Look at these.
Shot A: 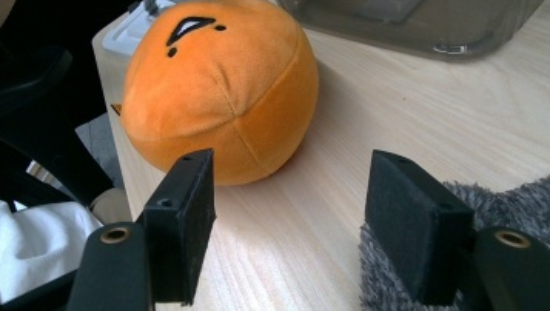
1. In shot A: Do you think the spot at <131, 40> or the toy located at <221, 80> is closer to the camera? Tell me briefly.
The toy located at <221, 80> is nearer the lens.
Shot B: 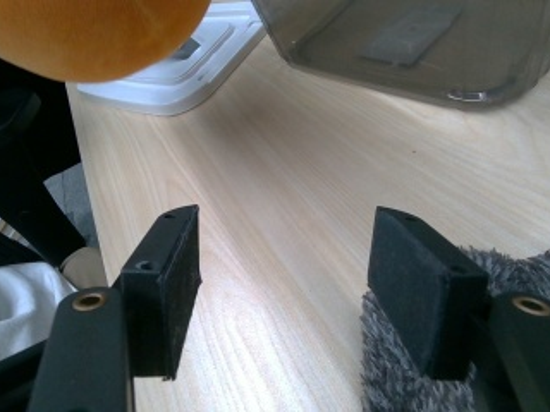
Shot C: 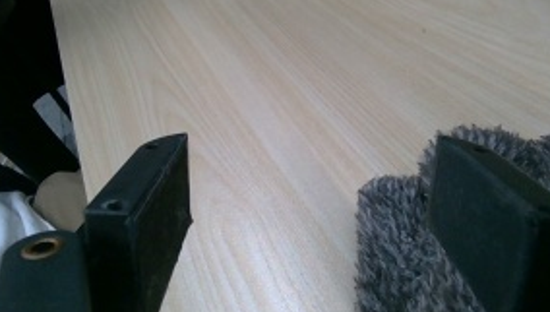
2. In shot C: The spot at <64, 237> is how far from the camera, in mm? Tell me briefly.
Looks like 68 millimetres.
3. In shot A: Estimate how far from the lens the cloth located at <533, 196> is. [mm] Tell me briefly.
139 millimetres from the camera.
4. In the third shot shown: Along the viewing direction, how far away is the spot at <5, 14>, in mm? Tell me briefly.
That's 393 millimetres.
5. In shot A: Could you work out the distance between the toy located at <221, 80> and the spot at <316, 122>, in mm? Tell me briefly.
Straight line: 101 millimetres.
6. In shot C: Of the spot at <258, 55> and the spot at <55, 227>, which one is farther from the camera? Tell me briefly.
the spot at <55, 227>
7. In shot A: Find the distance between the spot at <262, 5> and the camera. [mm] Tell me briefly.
Depth: 188 millimetres.
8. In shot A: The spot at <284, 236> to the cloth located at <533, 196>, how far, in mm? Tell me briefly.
My estimate is 118 millimetres.
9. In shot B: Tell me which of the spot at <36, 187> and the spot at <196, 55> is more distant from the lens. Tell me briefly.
The spot at <36, 187> is the more distant one.
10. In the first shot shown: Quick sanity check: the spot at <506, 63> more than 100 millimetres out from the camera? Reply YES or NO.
YES
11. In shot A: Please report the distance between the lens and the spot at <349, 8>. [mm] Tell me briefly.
Somewhere near 248 millimetres.
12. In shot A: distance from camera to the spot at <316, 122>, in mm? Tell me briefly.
Roughly 238 millimetres.
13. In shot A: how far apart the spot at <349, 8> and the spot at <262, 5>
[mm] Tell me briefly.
About 89 millimetres, straight-line.
